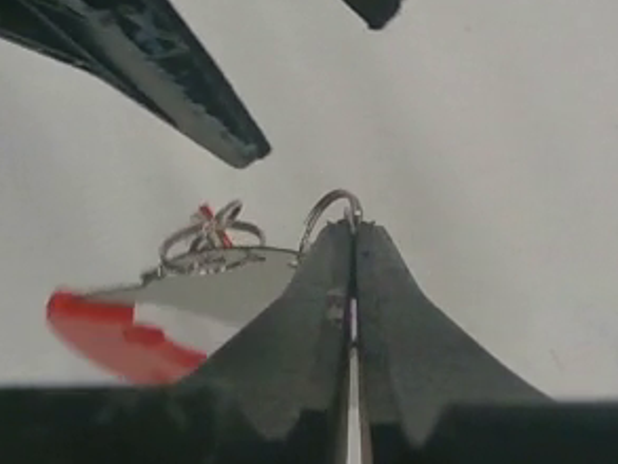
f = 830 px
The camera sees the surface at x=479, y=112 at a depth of 40.4 cm.
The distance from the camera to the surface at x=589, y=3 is 43.8 cm.
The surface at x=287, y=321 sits 10.0 cm from the camera.
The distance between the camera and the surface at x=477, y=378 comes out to 8.2 cm.
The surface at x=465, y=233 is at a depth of 38.7 cm.
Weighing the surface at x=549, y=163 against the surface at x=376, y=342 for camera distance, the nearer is the surface at x=376, y=342.
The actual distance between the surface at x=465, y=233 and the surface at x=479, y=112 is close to 6.3 cm.
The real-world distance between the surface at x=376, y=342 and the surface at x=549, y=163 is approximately 33.6 cm.
